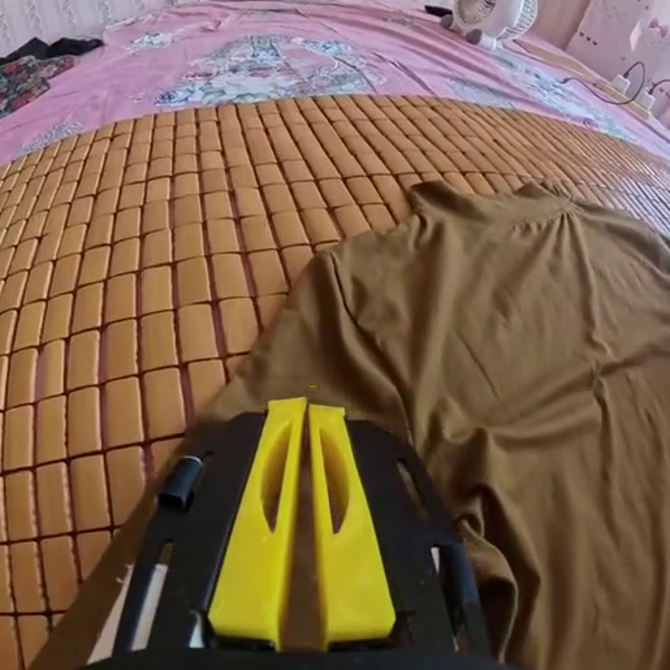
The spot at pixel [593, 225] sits 11.4 in from the camera.
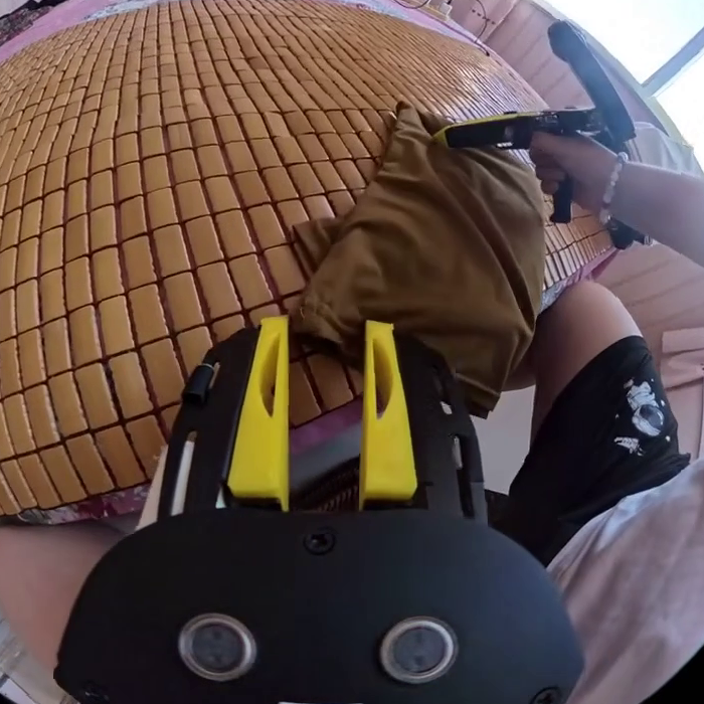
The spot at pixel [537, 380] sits 12.8 in from the camera.
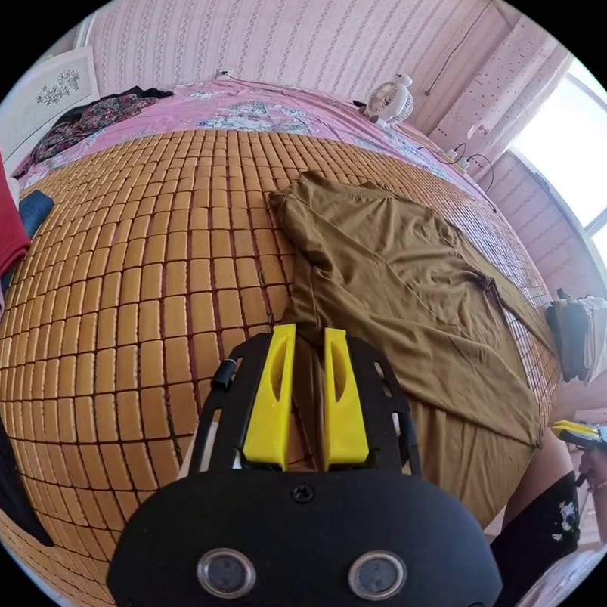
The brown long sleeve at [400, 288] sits 9.0 in from the camera.
